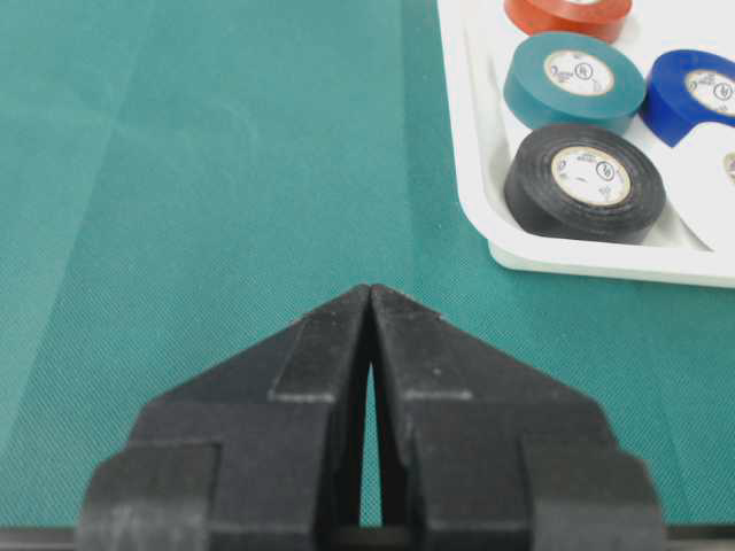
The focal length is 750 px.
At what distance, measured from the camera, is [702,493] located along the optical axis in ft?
0.88

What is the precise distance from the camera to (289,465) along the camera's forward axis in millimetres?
81

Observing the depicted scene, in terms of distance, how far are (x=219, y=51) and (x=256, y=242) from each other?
0.434 feet

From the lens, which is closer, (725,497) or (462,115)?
(725,497)

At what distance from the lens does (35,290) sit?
28.6 cm

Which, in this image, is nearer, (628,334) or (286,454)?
(286,454)

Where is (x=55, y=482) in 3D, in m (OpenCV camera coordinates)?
(-0.099, 0.064, 0.242)

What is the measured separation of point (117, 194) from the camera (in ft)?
1.05

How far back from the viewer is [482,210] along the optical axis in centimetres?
29.9

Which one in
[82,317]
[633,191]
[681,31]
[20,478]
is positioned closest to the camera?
[20,478]

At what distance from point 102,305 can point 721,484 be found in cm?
23.9

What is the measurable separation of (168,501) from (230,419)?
16mm

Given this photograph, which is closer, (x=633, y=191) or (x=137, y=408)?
(x=137, y=408)

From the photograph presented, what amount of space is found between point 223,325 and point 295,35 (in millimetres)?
193

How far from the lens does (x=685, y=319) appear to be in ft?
1.03

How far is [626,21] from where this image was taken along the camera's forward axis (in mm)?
454

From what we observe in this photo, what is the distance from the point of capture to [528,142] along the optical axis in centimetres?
34.6

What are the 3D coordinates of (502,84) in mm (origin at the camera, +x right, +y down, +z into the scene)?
(75, -108, 400)

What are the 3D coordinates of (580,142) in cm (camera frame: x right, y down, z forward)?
(10.3, -6.8, 35.2)

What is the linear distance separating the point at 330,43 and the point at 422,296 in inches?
6.80

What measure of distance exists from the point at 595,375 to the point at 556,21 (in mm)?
221

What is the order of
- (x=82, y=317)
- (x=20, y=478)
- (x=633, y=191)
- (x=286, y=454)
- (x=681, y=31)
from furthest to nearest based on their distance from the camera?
(x=681, y=31) → (x=633, y=191) → (x=82, y=317) → (x=20, y=478) → (x=286, y=454)

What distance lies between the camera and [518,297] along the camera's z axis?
312 millimetres
